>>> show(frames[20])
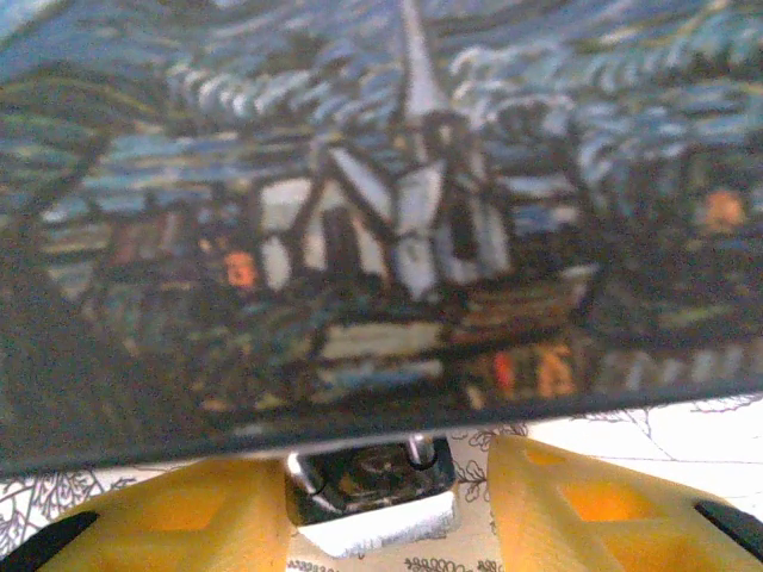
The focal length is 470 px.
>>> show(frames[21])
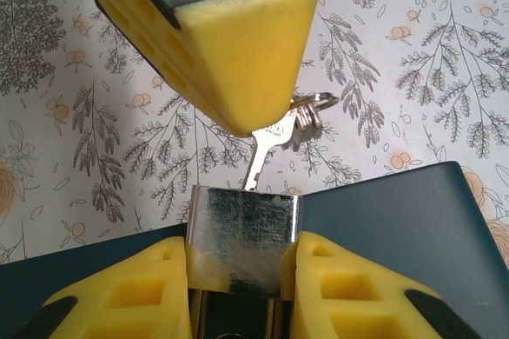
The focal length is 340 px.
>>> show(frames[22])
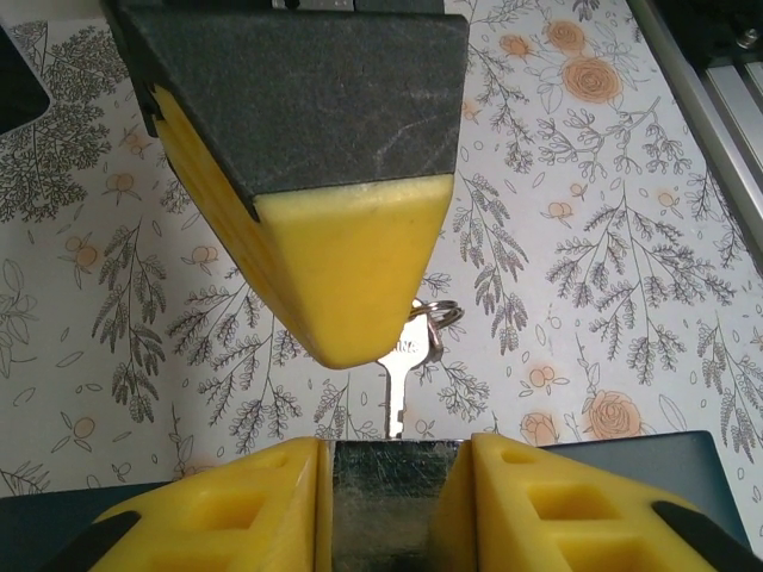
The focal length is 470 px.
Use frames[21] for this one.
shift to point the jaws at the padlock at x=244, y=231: Right: 1 millimeter; up: 12 millimeters.
